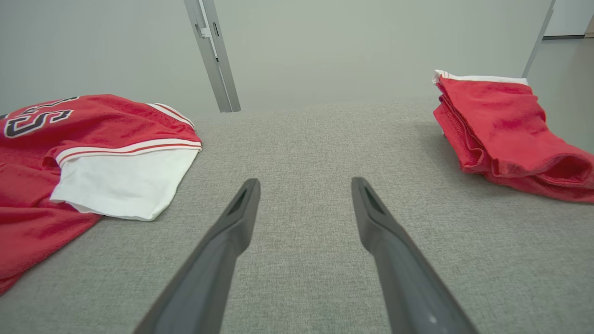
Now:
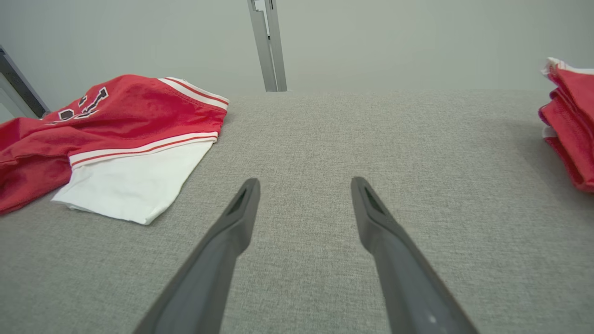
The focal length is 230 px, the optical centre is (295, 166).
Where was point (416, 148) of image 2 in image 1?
[340, 153]
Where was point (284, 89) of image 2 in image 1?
[237, 108]
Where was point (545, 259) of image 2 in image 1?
[433, 229]
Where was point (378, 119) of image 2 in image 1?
[311, 131]
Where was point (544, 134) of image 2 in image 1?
[442, 131]
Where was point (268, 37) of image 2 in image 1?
[216, 59]
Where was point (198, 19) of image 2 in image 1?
[146, 47]
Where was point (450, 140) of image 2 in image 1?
[368, 144]
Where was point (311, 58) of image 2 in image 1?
[260, 79]
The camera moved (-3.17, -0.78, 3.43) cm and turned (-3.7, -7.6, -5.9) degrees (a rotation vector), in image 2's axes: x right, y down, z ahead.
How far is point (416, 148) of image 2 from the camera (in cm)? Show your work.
In image 1: (340, 153)
Lens distortion: small
Without the rotation = (340, 153) rotated by (3.7, 7.6, 5.9) degrees = (375, 144)
Disparity in x = 375 - 416 = -41 px
Pixels from centre = 375 - 295 = 80 px
Depth = (focal length * move right - pixels from centre * move ahead) / disparity = (230 * (-3.17) - 80 * 3.43) / (-41) = (-729.1 - 274.4) / (-41) = -1003.5 / (-41) = 24.5 cm
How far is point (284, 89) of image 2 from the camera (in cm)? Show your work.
In image 1: (237, 108)
Lens distortion: small
Without the rotation = (237, 108) rotated by (3.7, 7.6, 5.9) degrees = (275, 89)
Disparity in x = 275 - 284 = -9 px, too small to triangulate
Depth by eye ≈ 75.9 cm
